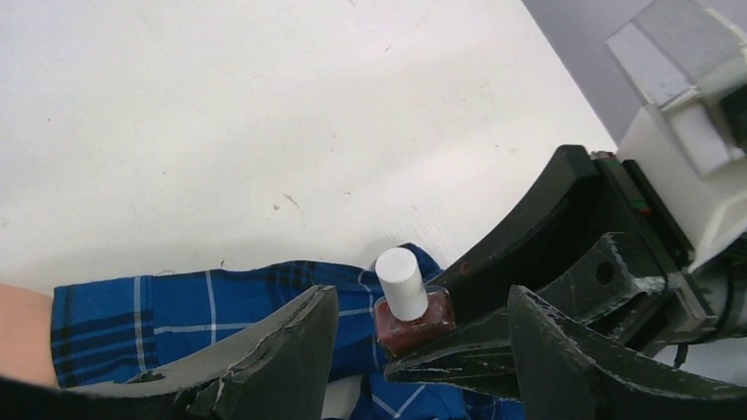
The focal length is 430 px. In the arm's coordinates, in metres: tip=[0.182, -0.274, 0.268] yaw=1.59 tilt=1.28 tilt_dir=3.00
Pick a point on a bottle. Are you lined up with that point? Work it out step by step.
Bottle: at (413, 312)
Where the gripper would land, going straight down: (397, 306)
Gap right in the image ≈ 0.010 m
Gap up in the image ≈ 0.000 m
Image right, in the arm's axes = (cos(yaw), sin(yaw)) = (cos(1.59), sin(1.59)) = (-0.019, 1.000)
Image up, in the arm's axes = (-sin(yaw), cos(yaw)) = (-1.000, -0.019)
Move = gap right * image right + gap up * image up = 0.010 * (-0.019, 1.000) + 0.000 * (-1.000, -0.019) = (0.000, 0.010) m
New position = tip + move = (0.182, -0.274) + (0.000, 0.010) = (0.182, -0.264) m
Distance to move = sqrt(0.000^2 + 0.010^2) = 0.010 m
Lined up (within 0.02 m)? 0.010 < 0.02, so yes
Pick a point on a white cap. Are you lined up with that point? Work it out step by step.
White cap: at (398, 272)
Where the gripper would land, going straight down: (397, 306)
Gap right in the image ≈ -0.005 m
Gap up in the image ≈ 0.010 m
Image right, in the arm's axes = (cos(yaw), sin(yaw)) = (cos(1.59), sin(1.59)) = (-0.019, 1.000)
Image up, in the arm's axes = (-sin(yaw), cos(yaw)) = (-1.000, -0.019)
Move = gap right * image right + gap up * image up = -0.005 * (-0.019, 1.000) + 0.010 * (-1.000, -0.019) = (-0.010, -0.005) m
New position = tip + move = (0.182, -0.274) + (-0.010, -0.005) = (0.172, -0.279) m
Distance to move = sqrt((-0.010)^2 + (-0.005)^2) = 0.011 m
Lined up (within 0.02 m)? 0.011 < 0.02, so yes
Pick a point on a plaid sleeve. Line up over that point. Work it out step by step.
Plaid sleeve: at (132, 323)
Where the gripper would land, going straight down: (397, 306)
Gap right in the image ≈ -0.106 m
Gap up in the image ≈ 0.012 m (measured parallel to the ground, though from here the point appears below the landing spot)
Image right, in the arm's axes = (cos(yaw), sin(yaw)) = (cos(1.59), sin(1.59)) = (-0.019, 1.000)
Image up, in the arm's axes = (-sin(yaw), cos(yaw)) = (-1.000, -0.019)
Move = gap right * image right + gap up * image up = -0.106 * (-0.019, 1.000) + 0.012 * (-1.000, -0.019) = (-0.010, -0.106) m
New position = tip + move = (0.182, -0.274) + (-0.010, -0.106) = (0.172, -0.380) m
Distance to move = sqrt((-0.010)^2 + (-0.106)^2) = 0.106 m
Already lined up (within 0.02 m)? 0.106 >= 0.02, so no
